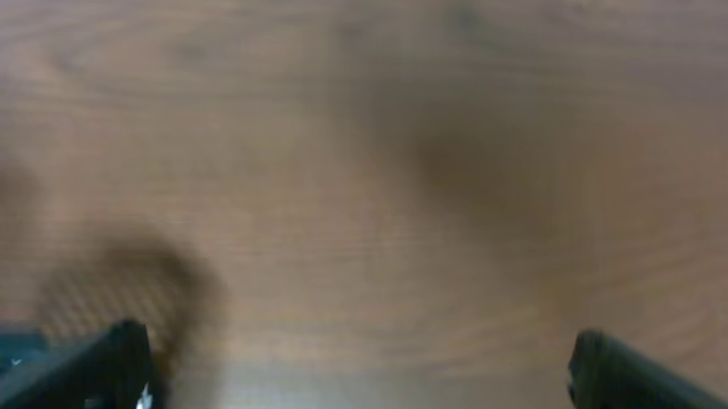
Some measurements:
the point at (570, 182) distance to camera	0.327m
the point at (681, 126) camera depth	0.336m
the point at (160, 20) depth	0.377m
depth of the point at (362, 266)	0.316m
distance the point at (570, 182) to the point at (605, 22)	0.144m
Euclidean the point at (709, 340)–the point at (160, 20)	0.476m
the point at (681, 305) depth (from camera)	0.301m
